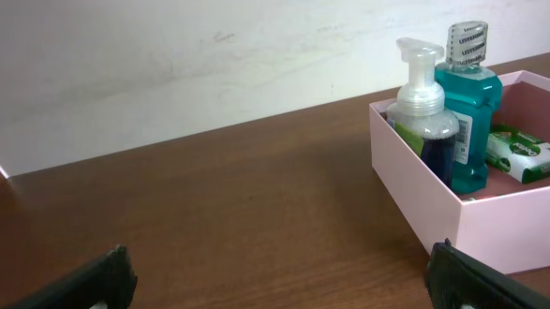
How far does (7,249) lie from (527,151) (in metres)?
0.68

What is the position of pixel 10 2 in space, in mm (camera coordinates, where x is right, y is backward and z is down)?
(-438, -512, -253)

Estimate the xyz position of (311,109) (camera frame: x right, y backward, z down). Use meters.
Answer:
(0.075, -0.623, -0.093)

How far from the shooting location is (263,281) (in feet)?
0.97

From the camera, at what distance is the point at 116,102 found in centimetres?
60.2

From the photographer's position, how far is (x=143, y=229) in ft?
1.33

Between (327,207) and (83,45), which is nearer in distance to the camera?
(327,207)

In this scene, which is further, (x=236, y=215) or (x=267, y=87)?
(x=267, y=87)

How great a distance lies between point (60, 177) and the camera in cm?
60.6

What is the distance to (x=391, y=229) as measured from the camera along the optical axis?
12.36 inches

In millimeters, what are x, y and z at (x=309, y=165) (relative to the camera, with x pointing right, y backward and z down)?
(52, -450, 16)

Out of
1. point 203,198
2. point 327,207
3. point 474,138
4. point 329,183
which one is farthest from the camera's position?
point 203,198

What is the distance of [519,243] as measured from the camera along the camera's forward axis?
0.23 metres

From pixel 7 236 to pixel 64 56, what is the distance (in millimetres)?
315

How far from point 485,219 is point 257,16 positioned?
1.567 feet

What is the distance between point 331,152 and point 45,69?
540mm

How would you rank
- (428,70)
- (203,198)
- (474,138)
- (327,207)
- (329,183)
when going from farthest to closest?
(203,198) → (329,183) → (327,207) → (474,138) → (428,70)

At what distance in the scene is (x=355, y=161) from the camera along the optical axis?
0.43 meters

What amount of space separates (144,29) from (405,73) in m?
0.50

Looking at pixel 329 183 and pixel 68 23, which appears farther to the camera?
pixel 68 23

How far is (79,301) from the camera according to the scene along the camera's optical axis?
72 mm

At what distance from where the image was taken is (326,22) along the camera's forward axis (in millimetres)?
553

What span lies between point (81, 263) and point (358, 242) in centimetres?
33.1
